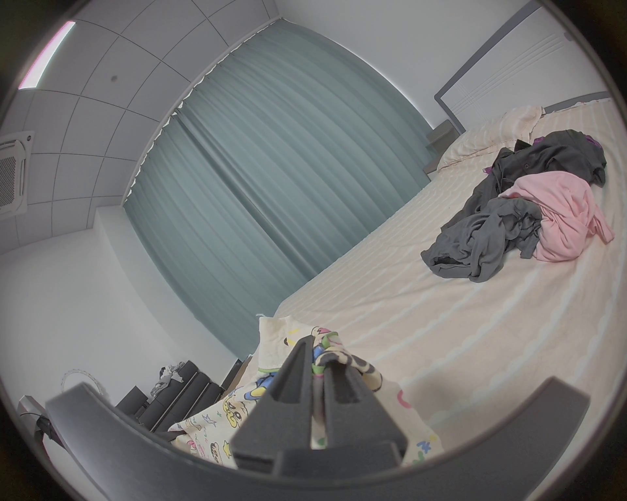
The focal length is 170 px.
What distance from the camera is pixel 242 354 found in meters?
1.905

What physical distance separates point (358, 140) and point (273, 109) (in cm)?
82.0

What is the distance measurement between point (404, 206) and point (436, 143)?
2.784ft

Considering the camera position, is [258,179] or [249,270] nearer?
[258,179]

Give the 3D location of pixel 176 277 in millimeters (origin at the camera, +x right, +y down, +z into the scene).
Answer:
(-1695, 335, 1741)

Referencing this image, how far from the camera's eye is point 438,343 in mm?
215

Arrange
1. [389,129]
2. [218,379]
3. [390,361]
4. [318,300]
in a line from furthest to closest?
[218,379] > [389,129] > [318,300] > [390,361]

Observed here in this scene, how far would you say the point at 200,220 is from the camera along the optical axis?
60.67 inches

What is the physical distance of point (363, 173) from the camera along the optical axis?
4.248ft

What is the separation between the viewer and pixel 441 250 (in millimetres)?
295

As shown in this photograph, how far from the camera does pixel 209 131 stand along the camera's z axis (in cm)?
131.7

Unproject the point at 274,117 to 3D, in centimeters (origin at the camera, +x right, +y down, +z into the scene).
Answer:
(-34.7, -119.3, 125.0)

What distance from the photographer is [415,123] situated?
3.812 feet

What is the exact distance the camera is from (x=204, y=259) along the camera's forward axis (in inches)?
64.49

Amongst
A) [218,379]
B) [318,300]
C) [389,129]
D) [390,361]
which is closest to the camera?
[390,361]

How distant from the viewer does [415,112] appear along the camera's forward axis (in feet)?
3.686

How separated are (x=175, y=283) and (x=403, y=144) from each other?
115.26 inches

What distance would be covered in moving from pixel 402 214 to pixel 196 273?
2069mm

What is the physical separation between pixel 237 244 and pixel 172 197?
101.1cm

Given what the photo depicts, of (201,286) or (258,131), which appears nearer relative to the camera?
(258,131)

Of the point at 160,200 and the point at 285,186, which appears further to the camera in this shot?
the point at 160,200

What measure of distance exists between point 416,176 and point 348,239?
847mm

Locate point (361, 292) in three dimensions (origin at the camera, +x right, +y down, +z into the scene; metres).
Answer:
(0.164, 0.141, 0.548)
